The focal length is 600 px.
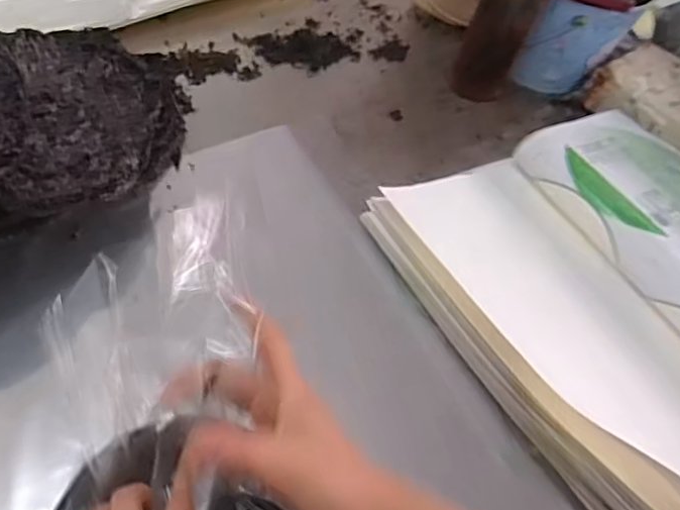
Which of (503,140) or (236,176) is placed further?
(503,140)

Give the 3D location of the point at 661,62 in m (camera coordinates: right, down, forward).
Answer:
(0.379, -0.236, 0.776)

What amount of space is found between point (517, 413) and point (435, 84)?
42.6cm

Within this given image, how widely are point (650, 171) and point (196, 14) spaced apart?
0.58 m

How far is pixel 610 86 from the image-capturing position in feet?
2.44

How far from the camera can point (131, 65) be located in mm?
615

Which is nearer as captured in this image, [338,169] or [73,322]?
[73,322]

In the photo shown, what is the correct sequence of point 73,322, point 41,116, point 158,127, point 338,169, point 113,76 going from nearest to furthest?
point 73,322 → point 41,116 → point 113,76 → point 158,127 → point 338,169

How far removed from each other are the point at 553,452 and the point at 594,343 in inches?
4.94

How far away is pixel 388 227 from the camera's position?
1.943ft

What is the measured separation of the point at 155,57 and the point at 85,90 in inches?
8.04

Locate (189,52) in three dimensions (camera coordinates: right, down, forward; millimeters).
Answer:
(-194, -262, 729)

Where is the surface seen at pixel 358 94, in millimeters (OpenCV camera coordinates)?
(21, -199, 737)

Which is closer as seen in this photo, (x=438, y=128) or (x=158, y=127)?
(x=158, y=127)

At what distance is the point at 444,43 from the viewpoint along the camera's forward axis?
32.28 inches

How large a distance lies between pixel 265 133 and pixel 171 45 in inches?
7.97

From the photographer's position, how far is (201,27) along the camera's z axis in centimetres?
76.3

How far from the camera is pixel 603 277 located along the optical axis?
632 mm

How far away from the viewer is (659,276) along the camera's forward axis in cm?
61.9

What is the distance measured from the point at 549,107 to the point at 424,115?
17.3 cm

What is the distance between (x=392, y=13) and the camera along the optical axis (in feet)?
2.78

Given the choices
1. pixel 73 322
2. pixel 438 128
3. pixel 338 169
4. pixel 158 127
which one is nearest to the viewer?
pixel 73 322

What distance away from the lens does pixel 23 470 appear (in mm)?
447
